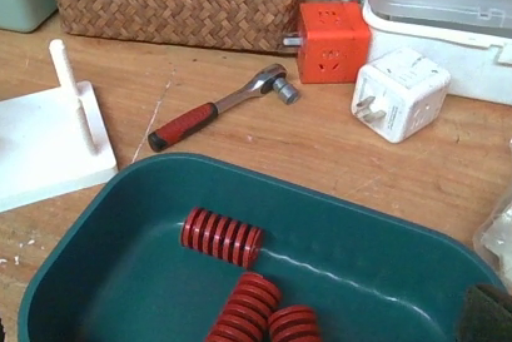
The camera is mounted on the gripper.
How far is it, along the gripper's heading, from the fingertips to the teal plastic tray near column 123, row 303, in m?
around 0.164m
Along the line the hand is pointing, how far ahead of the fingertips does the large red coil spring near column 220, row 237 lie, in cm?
around 19.2cm
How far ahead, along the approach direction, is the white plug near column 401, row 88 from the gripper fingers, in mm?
around 300mm
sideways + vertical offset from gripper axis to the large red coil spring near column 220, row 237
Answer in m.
left 0.006m, down 0.132m
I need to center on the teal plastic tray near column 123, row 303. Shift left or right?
left
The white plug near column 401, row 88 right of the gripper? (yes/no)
yes
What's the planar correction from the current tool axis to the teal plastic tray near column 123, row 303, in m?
left 0.070m, down 0.165m
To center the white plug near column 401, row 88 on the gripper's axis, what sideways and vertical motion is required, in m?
right 0.136m, down 0.065m
